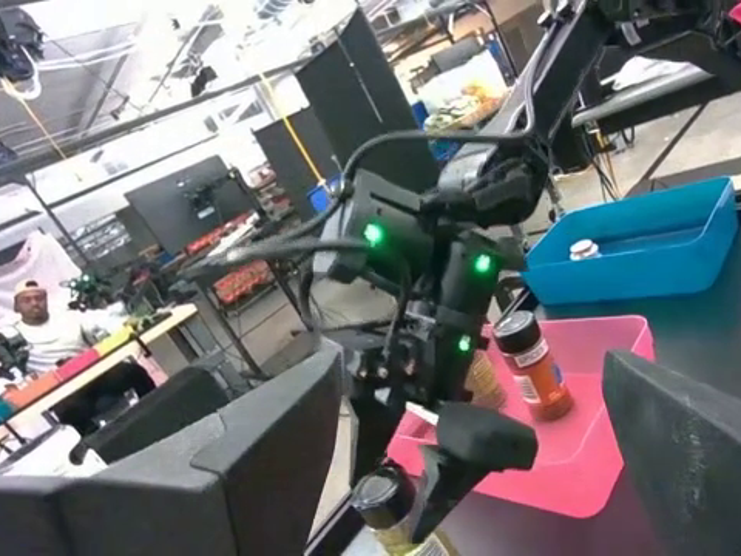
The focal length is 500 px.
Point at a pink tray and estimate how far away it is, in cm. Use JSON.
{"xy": [567, 487], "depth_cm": 36.8}
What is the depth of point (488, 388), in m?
0.549
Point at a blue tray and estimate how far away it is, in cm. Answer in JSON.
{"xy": [663, 232], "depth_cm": 72.5}
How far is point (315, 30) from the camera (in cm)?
498.6
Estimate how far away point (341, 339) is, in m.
0.326
